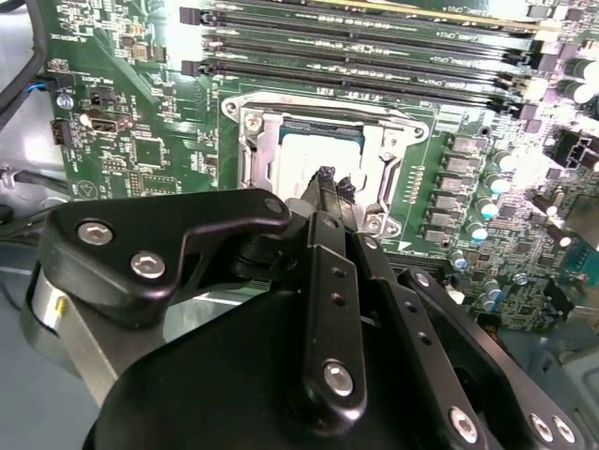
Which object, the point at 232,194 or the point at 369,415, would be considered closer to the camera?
the point at 369,415

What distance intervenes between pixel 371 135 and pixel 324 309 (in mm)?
124

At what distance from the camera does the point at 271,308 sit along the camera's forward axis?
83mm

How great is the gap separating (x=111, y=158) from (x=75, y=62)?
5.0 cm

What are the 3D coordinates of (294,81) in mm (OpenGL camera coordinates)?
(-2, 67, -175)

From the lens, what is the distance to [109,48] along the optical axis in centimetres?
17.7

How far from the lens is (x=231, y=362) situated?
6.6 cm

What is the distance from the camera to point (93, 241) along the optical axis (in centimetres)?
7.0

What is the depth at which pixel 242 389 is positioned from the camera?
62mm

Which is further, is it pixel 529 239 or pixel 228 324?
pixel 529 239

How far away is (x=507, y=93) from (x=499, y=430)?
144 millimetres

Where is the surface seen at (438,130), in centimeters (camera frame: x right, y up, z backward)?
(6.9, 4.6, -18.3)

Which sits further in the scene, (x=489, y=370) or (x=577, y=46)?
(x=577, y=46)

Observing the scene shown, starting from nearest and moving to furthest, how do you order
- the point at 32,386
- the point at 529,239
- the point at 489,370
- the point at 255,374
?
the point at 255,374
the point at 489,370
the point at 32,386
the point at 529,239

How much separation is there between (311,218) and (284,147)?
0.254 feet

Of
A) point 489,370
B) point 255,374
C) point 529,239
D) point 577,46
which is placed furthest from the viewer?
point 529,239

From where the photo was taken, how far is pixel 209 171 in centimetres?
20.4

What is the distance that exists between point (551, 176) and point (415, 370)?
6.54 inches

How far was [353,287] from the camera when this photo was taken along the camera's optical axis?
0.295 ft

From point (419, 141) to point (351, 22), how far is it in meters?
0.06

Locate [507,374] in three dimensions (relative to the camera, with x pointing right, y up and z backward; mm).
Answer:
(50, -36, -88)

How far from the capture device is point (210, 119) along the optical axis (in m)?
0.19

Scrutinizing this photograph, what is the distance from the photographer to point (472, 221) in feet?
0.67
